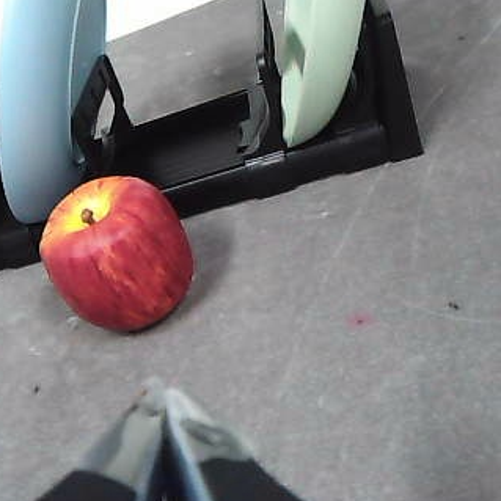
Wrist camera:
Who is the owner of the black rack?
The photo does not indicate who owns the rack, so I cannot tell.
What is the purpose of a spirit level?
A spirit level is used to check whether a surface is perfectly horizontal or vertical.
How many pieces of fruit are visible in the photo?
One piece of fruit.
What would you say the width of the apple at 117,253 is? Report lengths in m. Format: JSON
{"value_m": 0.066}
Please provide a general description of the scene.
A red apple with a yellow patch around its stem rests on a scuffed grey surface. Behind it stands a black rack holding a light blue item and a pale green item upright. The tips of a gripper are visible at the bottom of the view.
